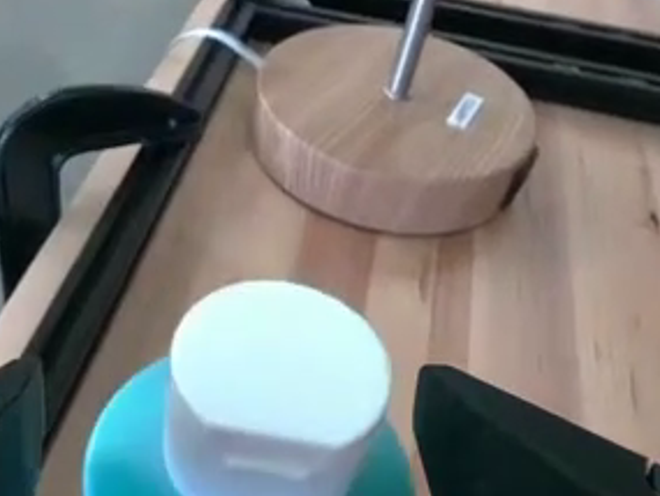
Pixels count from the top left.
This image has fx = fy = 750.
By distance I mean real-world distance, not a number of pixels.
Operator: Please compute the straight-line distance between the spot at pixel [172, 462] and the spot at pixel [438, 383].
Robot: approx. 3.7 cm
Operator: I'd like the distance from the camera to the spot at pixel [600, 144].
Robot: approx. 45.1 cm
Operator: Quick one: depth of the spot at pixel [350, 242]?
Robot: approx. 35.5 cm
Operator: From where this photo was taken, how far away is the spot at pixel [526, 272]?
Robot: approx. 36.2 cm
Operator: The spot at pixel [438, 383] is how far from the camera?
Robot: approx. 10.5 cm
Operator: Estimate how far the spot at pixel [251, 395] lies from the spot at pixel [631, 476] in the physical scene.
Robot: approx. 4.0 cm
